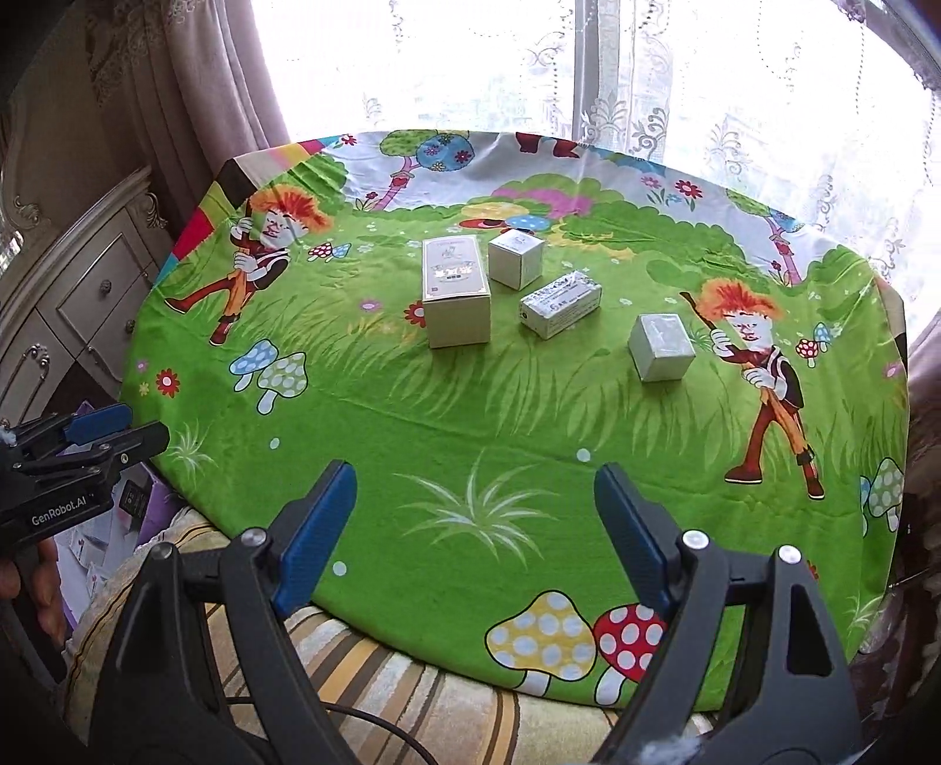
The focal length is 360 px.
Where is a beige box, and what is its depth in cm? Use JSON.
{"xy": [456, 288], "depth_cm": 26.9}
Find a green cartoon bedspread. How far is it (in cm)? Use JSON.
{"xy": [282, 354], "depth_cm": 30.7}
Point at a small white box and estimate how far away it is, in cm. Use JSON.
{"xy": [661, 349], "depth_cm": 24.7}
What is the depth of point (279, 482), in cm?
22.8
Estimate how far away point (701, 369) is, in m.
0.274
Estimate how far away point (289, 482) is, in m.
0.228
